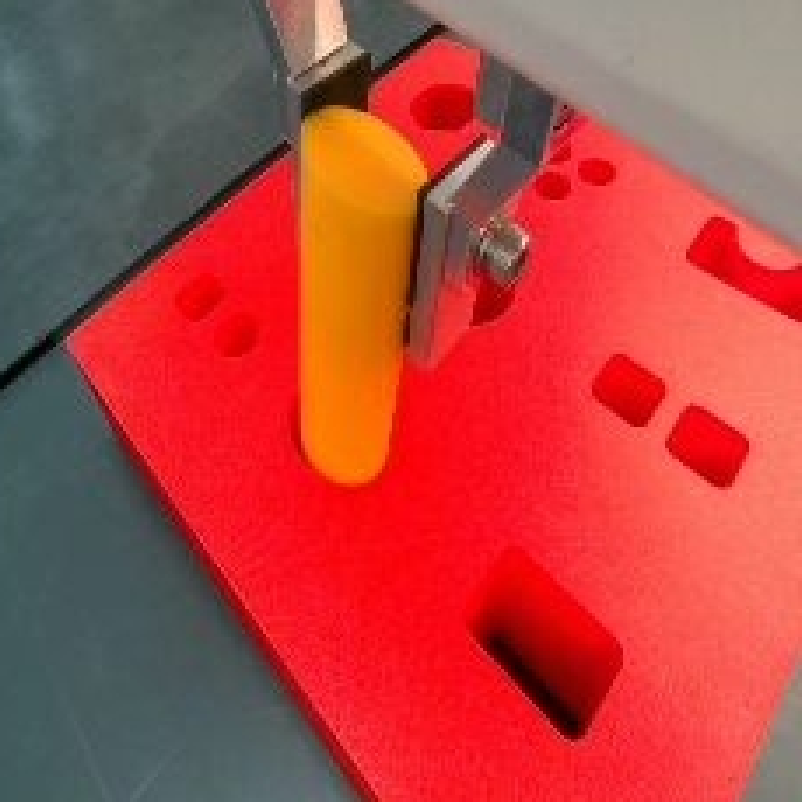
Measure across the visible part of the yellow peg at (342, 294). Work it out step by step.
Real size ~ 2.5 cm
Endpoints: (302, 292), (403, 298)
Apparent size = sqrt((403 - 302)**2 + (298 - 292)**2) = 101 px
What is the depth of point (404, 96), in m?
0.273
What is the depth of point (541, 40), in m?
0.062
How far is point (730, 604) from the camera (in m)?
0.136
